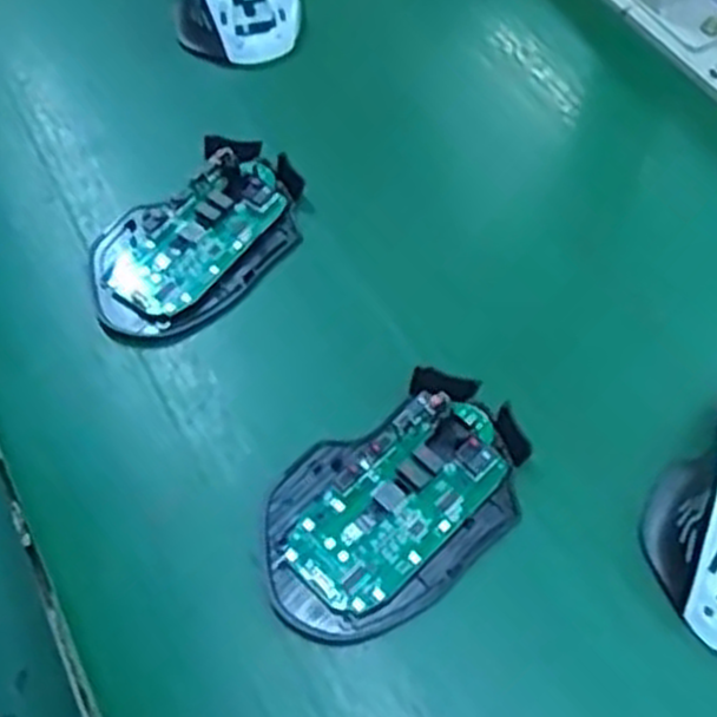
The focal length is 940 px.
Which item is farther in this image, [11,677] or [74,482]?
[74,482]

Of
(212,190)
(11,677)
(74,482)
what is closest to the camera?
(11,677)

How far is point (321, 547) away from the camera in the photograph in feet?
1.191

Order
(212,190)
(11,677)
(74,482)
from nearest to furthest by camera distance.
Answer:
(11,677) < (74,482) < (212,190)

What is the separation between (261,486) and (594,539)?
13.6 cm

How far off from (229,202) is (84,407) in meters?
0.118

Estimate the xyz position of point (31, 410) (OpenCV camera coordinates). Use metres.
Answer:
(-0.144, 0.023, 0.413)

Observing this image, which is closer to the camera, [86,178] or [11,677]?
[11,677]

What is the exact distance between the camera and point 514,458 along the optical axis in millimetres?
383

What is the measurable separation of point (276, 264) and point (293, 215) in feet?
0.091

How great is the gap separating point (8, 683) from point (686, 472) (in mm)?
268

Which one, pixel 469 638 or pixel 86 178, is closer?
pixel 469 638

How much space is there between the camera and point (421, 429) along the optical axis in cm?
38.2

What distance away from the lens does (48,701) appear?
347 mm

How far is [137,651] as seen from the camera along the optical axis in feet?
1.180

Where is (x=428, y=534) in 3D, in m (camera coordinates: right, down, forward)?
(0.027, 0.067, 0.367)

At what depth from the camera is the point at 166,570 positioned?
37.3 centimetres

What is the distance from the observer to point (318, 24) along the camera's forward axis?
519mm

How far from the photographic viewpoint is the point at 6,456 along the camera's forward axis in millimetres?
405

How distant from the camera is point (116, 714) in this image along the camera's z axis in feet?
1.149

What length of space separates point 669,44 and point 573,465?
25.8cm

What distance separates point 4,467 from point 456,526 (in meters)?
0.192

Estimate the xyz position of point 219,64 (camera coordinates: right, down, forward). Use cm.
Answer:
(-7.5, -16.0, 50.0)
